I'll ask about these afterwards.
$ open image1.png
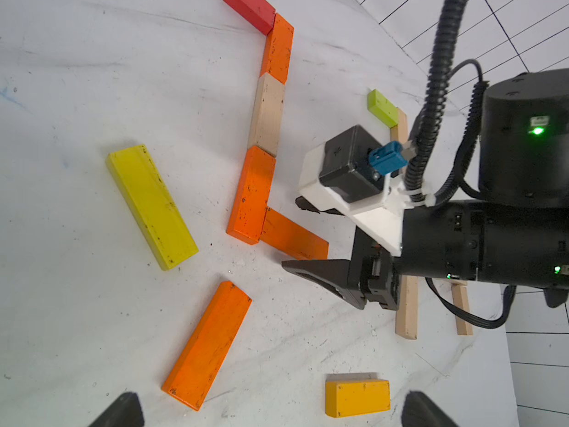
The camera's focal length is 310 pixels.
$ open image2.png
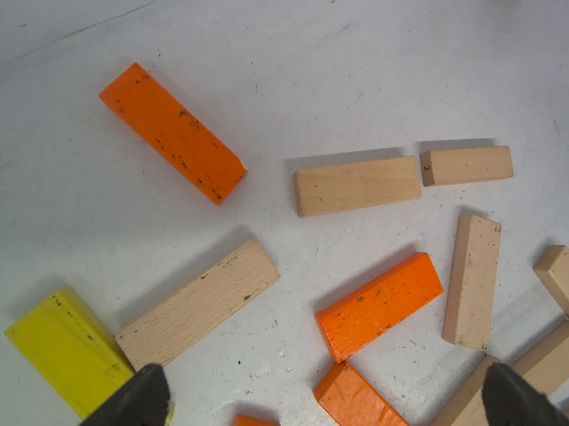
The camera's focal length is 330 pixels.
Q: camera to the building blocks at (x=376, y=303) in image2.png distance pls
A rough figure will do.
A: 0.22 metres.
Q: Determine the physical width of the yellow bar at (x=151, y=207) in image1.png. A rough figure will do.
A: 0.03 metres.
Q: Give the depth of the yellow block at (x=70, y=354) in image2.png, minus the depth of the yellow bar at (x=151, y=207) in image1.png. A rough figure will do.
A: -0.06 metres.
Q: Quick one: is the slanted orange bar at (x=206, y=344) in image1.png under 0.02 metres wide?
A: Nope.
